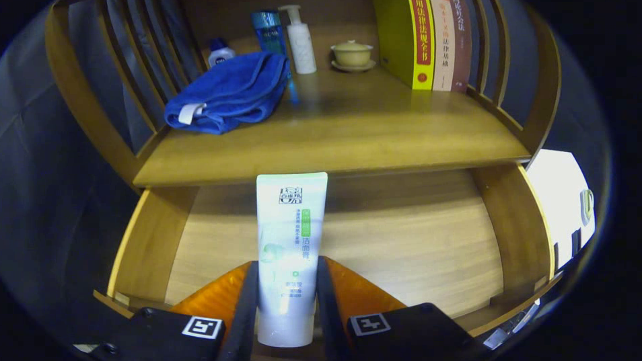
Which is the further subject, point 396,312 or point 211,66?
point 211,66

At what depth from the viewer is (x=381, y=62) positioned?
45.2 cm

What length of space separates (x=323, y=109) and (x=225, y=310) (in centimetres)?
32.0

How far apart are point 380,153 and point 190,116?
0.26 m

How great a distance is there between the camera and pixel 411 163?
23.0 cm

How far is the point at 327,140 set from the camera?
270 millimetres

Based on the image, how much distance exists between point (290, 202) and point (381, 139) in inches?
7.15

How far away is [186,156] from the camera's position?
0.28 meters

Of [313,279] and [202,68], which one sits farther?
[202,68]

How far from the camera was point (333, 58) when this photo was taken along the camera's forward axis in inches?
17.82

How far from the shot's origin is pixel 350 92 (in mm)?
367

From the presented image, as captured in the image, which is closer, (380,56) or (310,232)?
(310,232)

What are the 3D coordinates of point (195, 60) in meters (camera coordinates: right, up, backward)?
(-0.299, 0.350, -0.405)

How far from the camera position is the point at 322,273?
120 millimetres

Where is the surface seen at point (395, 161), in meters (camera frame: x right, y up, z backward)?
(0.083, 0.024, -0.235)

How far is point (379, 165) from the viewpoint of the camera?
232 mm

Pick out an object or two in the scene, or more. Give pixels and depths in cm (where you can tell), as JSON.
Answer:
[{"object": "towel", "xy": [229, 91], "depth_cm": 27.3}, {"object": "countertop", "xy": [349, 129], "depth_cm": 28.4}, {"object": "open drawer", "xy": [410, 243]}, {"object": "tube", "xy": [289, 243], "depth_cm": 12.1}]

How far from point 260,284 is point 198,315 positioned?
51mm
